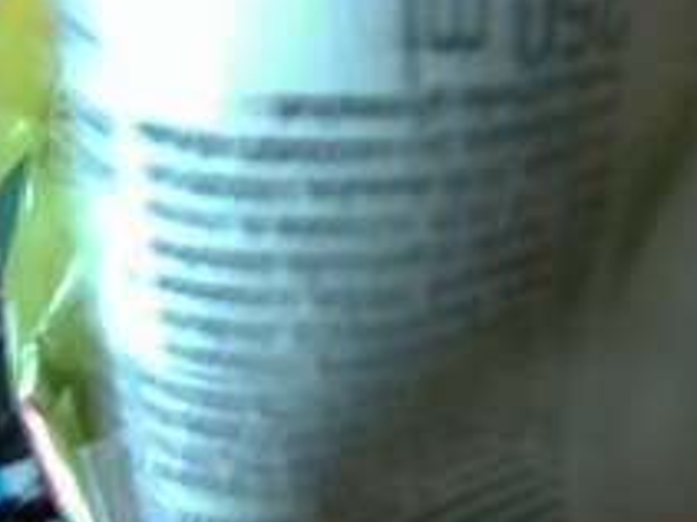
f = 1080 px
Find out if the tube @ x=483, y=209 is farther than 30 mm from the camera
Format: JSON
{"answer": true}
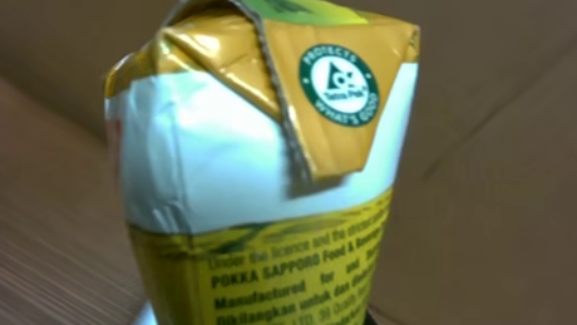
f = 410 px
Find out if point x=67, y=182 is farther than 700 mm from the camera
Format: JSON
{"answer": false}
